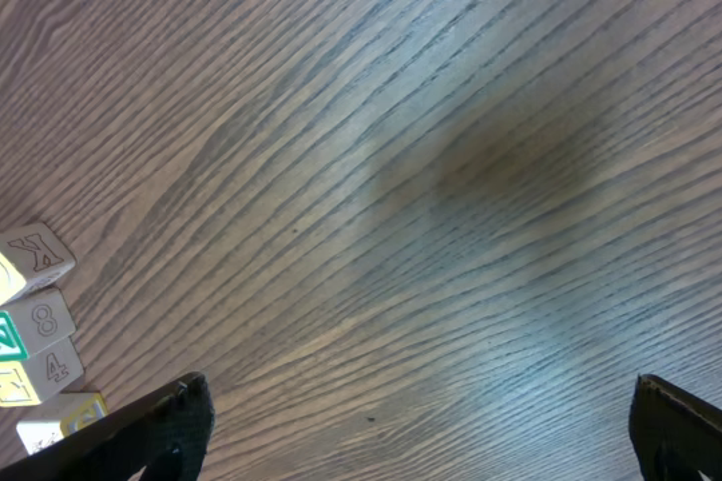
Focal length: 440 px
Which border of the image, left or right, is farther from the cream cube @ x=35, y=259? Right
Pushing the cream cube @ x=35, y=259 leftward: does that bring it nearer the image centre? No
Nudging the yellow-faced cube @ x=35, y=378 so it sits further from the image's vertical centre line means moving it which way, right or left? Left
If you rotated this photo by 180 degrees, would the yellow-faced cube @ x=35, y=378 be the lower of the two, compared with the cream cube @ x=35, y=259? No
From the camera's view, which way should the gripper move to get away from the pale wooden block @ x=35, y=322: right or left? Right
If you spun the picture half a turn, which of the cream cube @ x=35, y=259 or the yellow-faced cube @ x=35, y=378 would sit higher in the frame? The yellow-faced cube
